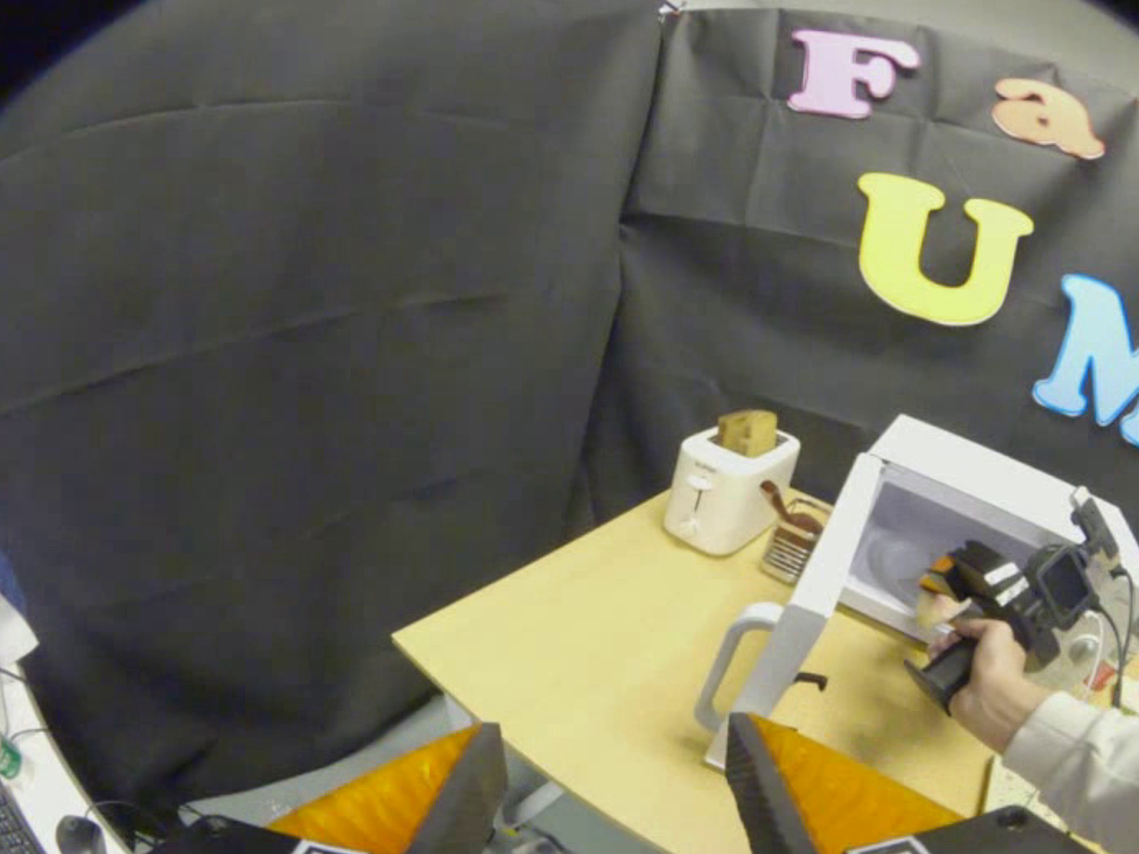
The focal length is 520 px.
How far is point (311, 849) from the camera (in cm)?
6.2
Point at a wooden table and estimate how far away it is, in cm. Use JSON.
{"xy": [581, 652], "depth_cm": 59.3}
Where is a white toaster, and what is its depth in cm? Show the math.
Pixel: (728, 487)
Edge pixels: (673, 474), (767, 499)
Size in pixels = √((767 − 673)² + (499 − 474)²) = 97 px
Real size ≈ 15.2 cm
Depth = focal length × real size / size in pixels = 520 × 15.2 / 97 = 81.5 cm
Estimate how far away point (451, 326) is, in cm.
86.7
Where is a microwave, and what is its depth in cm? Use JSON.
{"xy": [960, 512], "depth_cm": 54.2}
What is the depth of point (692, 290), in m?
1.086
